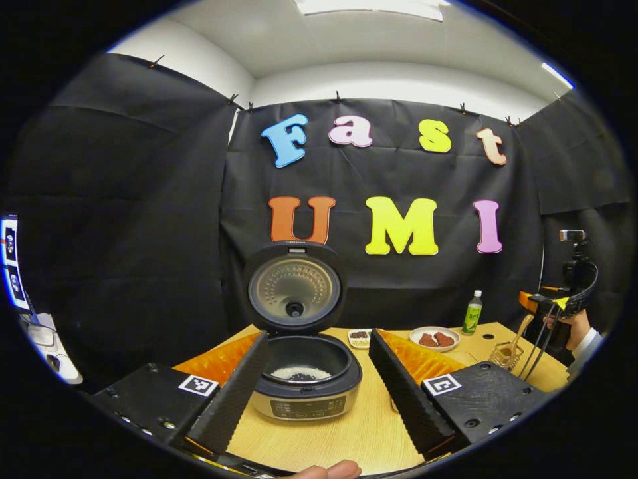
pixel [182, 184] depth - 76.3 centimetres
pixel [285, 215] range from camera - 96.7 centimetres
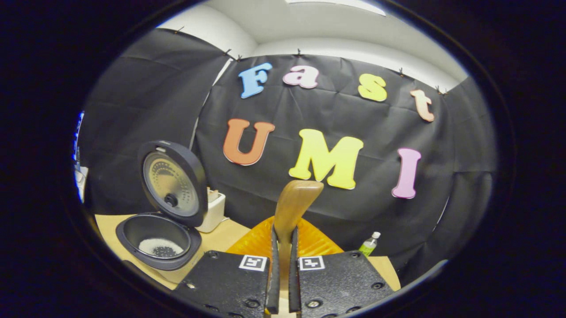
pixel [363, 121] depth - 63.4 centimetres
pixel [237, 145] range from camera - 77.7 centimetres
